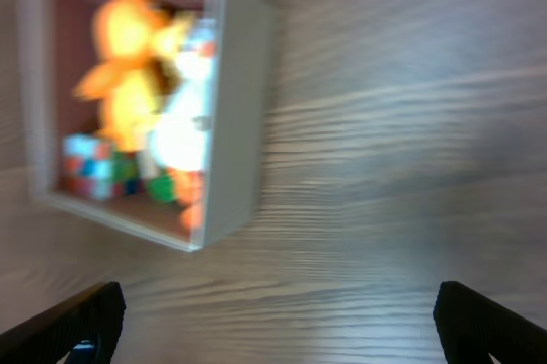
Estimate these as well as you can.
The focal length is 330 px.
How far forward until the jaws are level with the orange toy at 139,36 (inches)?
9.1 inches along the approach axis.
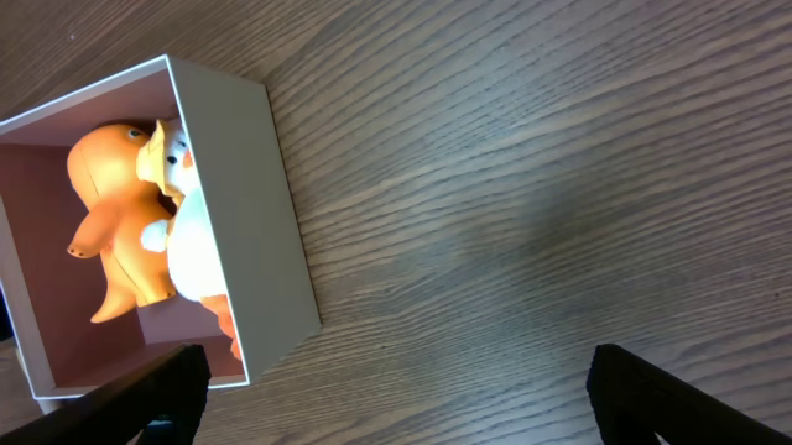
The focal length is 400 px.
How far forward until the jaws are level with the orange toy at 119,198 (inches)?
7.7 inches along the approach axis.
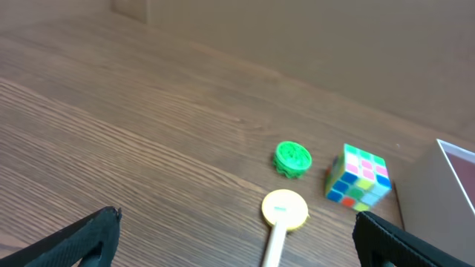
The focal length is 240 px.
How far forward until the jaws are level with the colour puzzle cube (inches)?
6.4 inches along the approach axis.
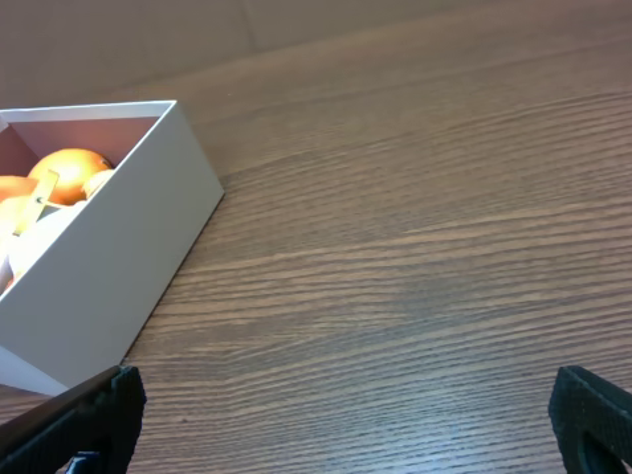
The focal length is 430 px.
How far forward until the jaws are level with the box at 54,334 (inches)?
4.4 inches along the approach axis.
